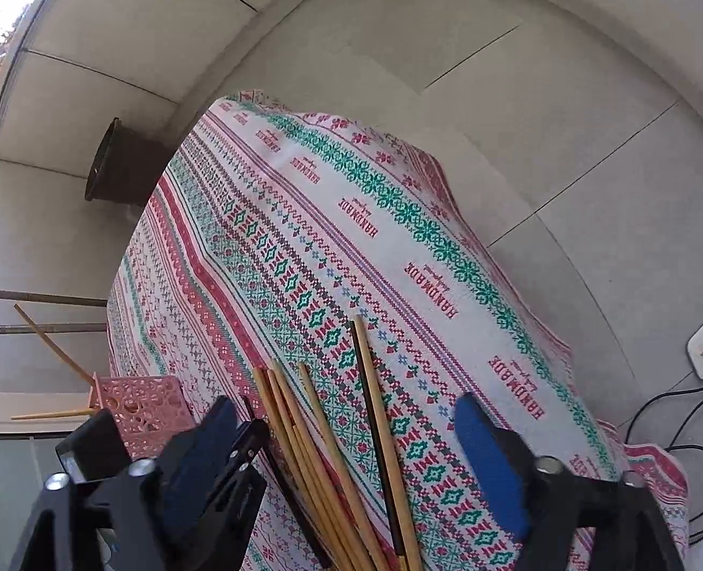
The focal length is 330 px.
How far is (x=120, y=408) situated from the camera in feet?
0.775

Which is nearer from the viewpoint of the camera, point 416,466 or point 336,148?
point 416,466

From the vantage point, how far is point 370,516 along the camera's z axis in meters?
0.175

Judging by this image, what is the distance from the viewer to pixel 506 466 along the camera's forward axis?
73 mm

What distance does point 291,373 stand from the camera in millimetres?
225

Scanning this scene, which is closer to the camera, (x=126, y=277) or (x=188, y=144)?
(x=188, y=144)

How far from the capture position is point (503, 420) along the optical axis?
142mm

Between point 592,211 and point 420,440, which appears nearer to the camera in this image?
point 420,440

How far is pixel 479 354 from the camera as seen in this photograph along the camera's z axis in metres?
0.156

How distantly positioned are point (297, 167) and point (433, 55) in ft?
1.481

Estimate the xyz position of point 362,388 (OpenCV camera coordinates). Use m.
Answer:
(0.007, 0.062, 0.192)

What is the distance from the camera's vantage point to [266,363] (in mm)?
241

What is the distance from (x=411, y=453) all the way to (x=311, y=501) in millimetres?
91

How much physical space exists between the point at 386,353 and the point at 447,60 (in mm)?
547

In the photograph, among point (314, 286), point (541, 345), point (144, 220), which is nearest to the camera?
point (541, 345)

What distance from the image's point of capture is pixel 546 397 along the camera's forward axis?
0.443ft

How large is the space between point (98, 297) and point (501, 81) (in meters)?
1.022

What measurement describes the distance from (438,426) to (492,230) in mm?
318

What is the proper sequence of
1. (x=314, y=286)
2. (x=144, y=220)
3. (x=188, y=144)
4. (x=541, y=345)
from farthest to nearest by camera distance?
(x=144, y=220)
(x=188, y=144)
(x=314, y=286)
(x=541, y=345)

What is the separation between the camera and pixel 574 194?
0.347 meters

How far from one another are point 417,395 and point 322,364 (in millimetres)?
67

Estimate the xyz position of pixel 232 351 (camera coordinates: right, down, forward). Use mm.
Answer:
(-101, 55, 264)

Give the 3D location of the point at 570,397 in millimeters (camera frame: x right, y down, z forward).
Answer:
(116, 56, 139)
